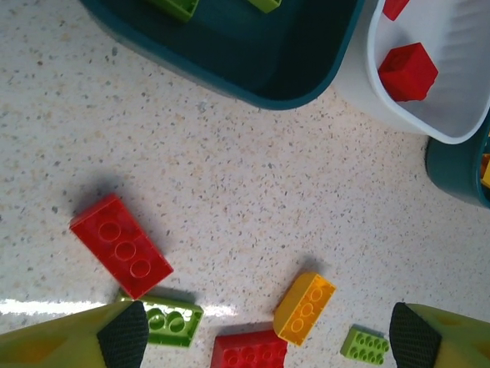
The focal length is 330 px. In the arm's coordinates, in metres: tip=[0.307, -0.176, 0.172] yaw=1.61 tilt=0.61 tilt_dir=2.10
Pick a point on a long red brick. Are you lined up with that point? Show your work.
Long red brick: pixel (122, 244)
Where the gripper would land, going straight down: (150, 209)
Error right in the picture ≈ -0.023 m
Error up in the picture ≈ -0.016 m
Picture right, in the arm's axes = (cos(yaw), sin(yaw)) = (cos(1.61), sin(1.61)) = (-0.039, 0.999)
Picture up, in the arm's axes = (-sin(yaw), cos(yaw)) = (-0.999, -0.039)
Move = error right · picture right + error up · picture up = -0.023 · (-0.039, 0.999) + (-0.016) · (-0.999, -0.039) = (0.017, -0.022) m
Target = tip + move = (0.307, -0.176) + (0.017, -0.022) = (0.324, -0.198) m
Length of the move = √(0.017² + (-0.022)²) = 0.028 m
Lined up (within 0.02 m)? 0.028 ≥ 0.02, so no
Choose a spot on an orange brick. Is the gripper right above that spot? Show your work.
Orange brick: pixel (303, 307)
Where the gripper would land, going straight down: (150, 209)
Error right in the picture ≈ 0.120 m
Error up in the picture ≈ -0.099 m
Picture right, in the arm's axes = (cos(yaw), sin(yaw)) = (cos(1.61), sin(1.61)) = (-0.039, 0.999)
Picture up, in the arm's axes = (-sin(yaw), cos(yaw)) = (-0.999, -0.039)
Move = error right · picture right + error up · picture up = 0.120 · (-0.039, 0.999) + (-0.099) · (-0.999, -0.039) = (0.094, 0.124) m
Target = tip + move = (0.307, -0.176) + (0.094, 0.124) = (0.401, -0.052) m
Length of the move = √(0.094² + 0.124²) = 0.156 m
Lined up (within 0.02 m)? 0.156 ≥ 0.02, so no
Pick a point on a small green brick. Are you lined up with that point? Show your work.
Small green brick: pixel (363, 345)
Where the gripper would land, going straight down: (150, 209)
Error right in the picture ≈ 0.213 m
Error up in the picture ≈ -0.177 m
Picture right, in the arm's axes = (cos(yaw), sin(yaw)) = (cos(1.61), sin(1.61)) = (-0.039, 0.999)
Picture up, in the arm's axes = (-sin(yaw), cos(yaw)) = (-0.999, -0.039)
Move = error right · picture right + error up · picture up = 0.213 · (-0.039, 0.999) + (-0.177) · (-0.999, -0.039) = (0.169, 0.220) m
Target = tip + move = (0.307, -0.176) + (0.169, 0.220) = (0.476, 0.044) m
Length of the move = √(0.169² + 0.220²) = 0.277 m
Lined up (within 0.02 m)? 0.277 ≥ 0.02, so no
